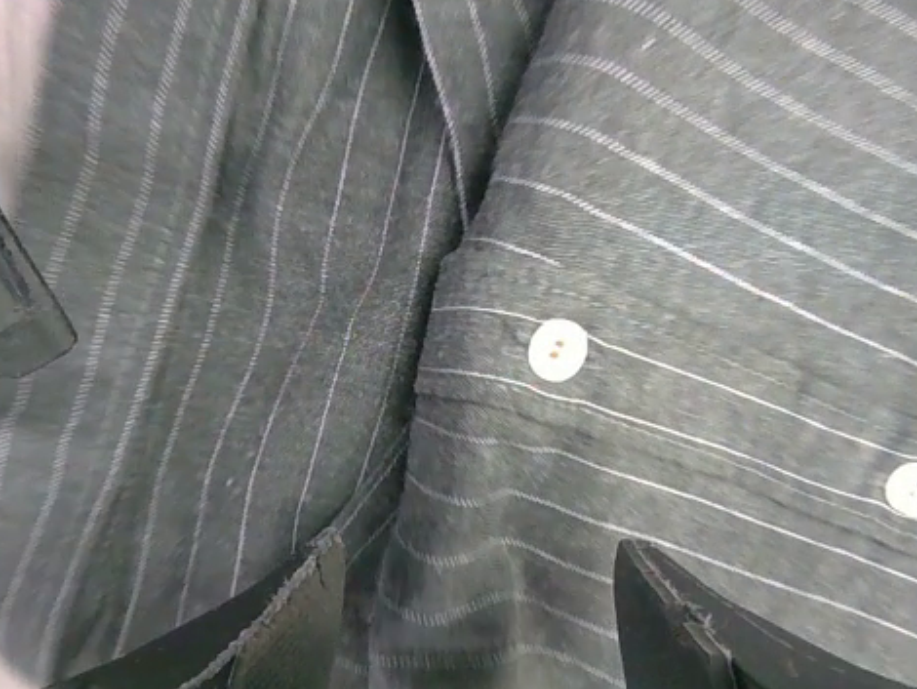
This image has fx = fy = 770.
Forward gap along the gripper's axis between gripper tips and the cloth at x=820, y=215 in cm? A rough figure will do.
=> 5 cm
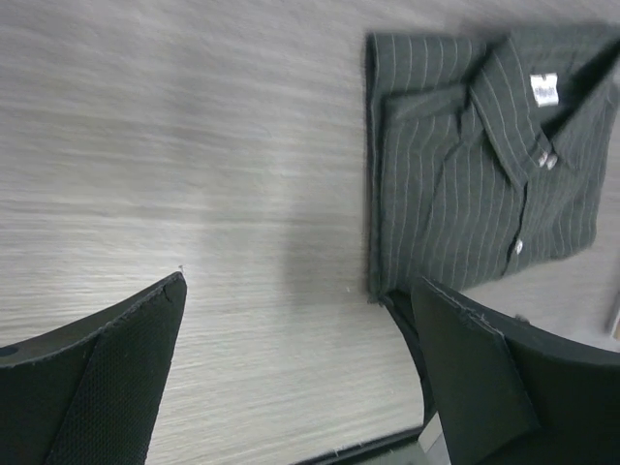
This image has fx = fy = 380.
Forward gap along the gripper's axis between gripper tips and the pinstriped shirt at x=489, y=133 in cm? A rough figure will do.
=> 16 cm
